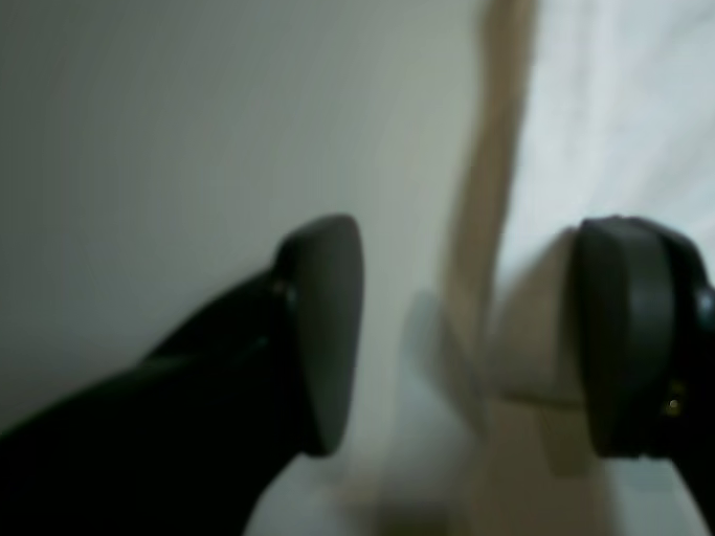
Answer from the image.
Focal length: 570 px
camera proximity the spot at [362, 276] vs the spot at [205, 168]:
spot at [362, 276]
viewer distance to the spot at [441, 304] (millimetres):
132
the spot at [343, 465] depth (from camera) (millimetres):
137
